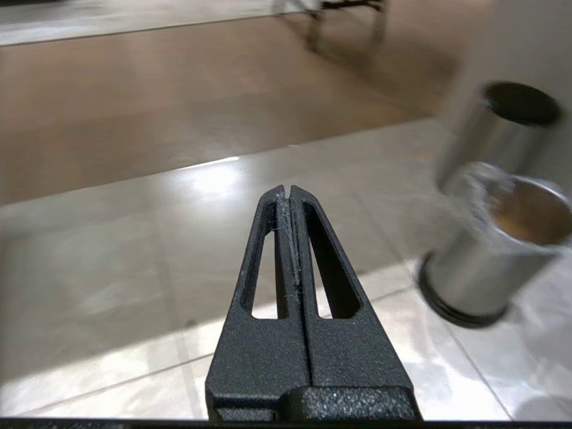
So is the spot at pixel (33,124) further from the camera than 300cm, would you say?
=> no
At what distance from the camera does the spot at pixel (50,51) appear?
=> 173.2cm
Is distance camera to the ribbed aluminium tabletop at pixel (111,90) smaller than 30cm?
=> can't see any ribbed aluminium tabletop
Point to any trash bin, then give the depth in centimetres.
=> (504,251), 76.1cm
